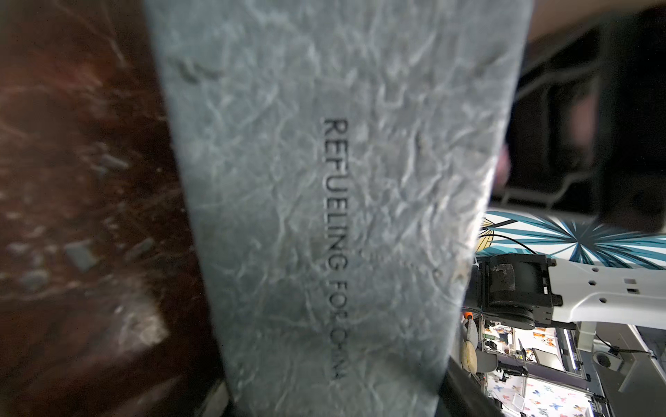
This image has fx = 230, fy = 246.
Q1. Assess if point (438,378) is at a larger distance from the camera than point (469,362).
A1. No

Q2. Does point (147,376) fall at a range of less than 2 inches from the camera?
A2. No

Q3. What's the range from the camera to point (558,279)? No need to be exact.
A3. About 12 inches

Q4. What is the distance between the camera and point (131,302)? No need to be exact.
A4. About 3 inches

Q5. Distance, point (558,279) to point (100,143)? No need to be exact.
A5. About 17 inches

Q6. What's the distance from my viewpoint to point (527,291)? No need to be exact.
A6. About 12 inches

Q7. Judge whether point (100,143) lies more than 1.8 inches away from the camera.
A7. Yes

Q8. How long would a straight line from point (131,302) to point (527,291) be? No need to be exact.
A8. About 16 inches

